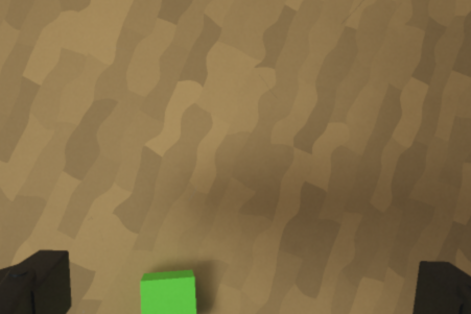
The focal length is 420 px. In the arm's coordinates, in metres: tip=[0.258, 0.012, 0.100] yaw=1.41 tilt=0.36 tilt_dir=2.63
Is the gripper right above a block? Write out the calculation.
Block: pixel (168, 297)
Where the gripper would land: (208, 248)
Offset right in the picture ~ -0.023 m
Offset up in the picture ~ -0.023 m
Picture right, in the arm's axes = (cos(yaw), sin(yaw)) = (cos(1.41), sin(1.41)) = (0.160, 0.987)
Picture up, in the arm's axes = (-sin(yaw), cos(yaw)) = (-0.987, 0.160)
Move = offset right * picture right + offset up * picture up = -0.023 * (0.160, 0.987) + (-0.023) * (-0.987, 0.160) = (0.019, -0.026) m
Target = tip + move = (0.258, 0.012) + (0.019, -0.026) = (0.277, -0.014) m
Length of the move = sqrt(0.019**2 + (-0.026)**2) = 0.032 m
Lined up (within 0.02 m)? 0.032 >= 0.02, so no
